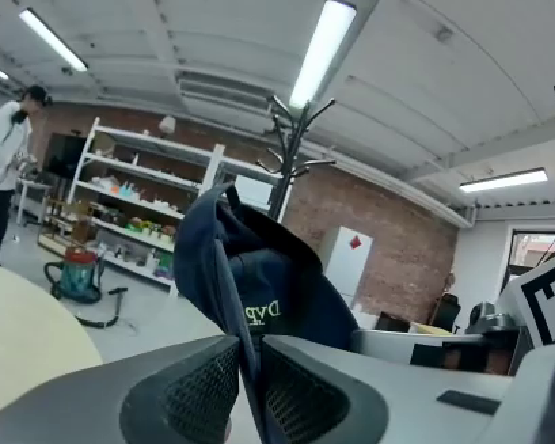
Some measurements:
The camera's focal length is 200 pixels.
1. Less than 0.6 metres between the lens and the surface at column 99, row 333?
no
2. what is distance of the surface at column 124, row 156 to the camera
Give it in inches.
roughly 109.7 inches
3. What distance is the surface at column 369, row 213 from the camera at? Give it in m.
roughly 3.424 metres
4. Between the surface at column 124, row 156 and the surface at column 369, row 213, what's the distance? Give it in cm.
roughly 422.3 centimetres
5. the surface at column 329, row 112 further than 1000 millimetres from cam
yes
